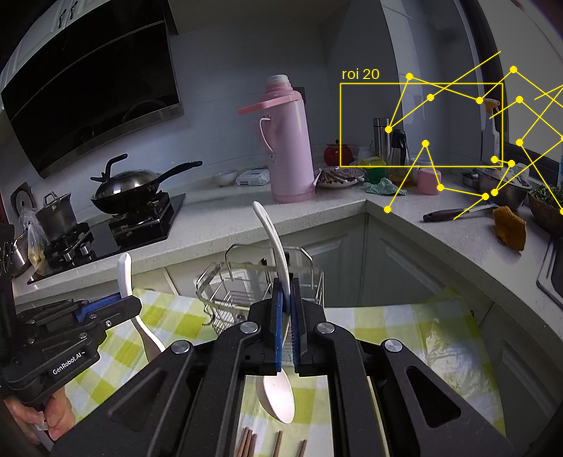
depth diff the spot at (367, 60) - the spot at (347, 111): -271 millimetres
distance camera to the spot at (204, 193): 882 millimetres
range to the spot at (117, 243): 549 millimetres
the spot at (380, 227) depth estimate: 575 millimetres
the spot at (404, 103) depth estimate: 569 millimetres
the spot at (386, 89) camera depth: 597 millimetres
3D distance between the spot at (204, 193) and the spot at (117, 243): 436 millimetres
